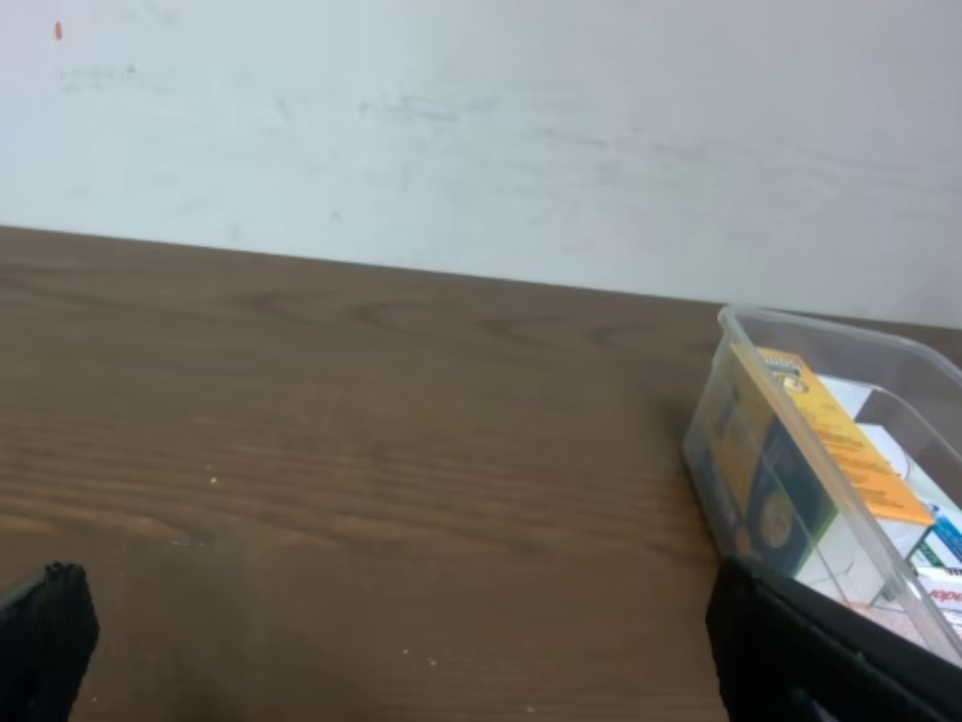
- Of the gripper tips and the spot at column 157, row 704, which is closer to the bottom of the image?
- The spot at column 157, row 704.
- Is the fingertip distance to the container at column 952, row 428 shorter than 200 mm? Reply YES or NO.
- NO.
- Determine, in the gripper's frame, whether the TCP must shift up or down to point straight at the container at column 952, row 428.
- Down.
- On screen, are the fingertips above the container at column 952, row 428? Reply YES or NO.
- NO.
